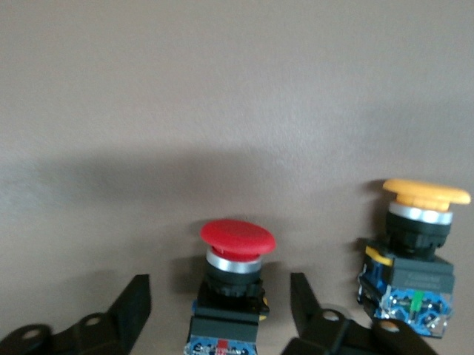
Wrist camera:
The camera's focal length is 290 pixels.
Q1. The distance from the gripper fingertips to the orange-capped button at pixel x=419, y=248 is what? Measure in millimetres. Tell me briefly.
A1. Something like 106 mm.

